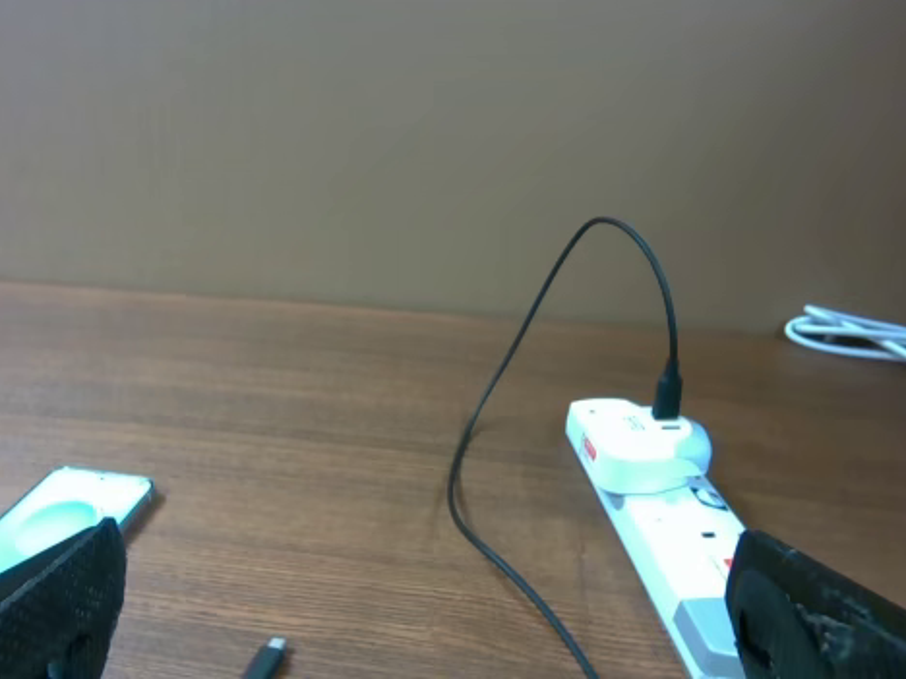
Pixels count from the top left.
Input: If a reach ended at the white adapter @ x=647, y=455 instead of the phone, which way must the arm go to fix it, right or left?
Output: Left.
Input: From the camera's view, which way should the gripper move to reach the phone: left or right?
Output: Left.
Input: From the camera's view, which way should the gripper move to get away from the white adapter: right or left?
Output: Left.
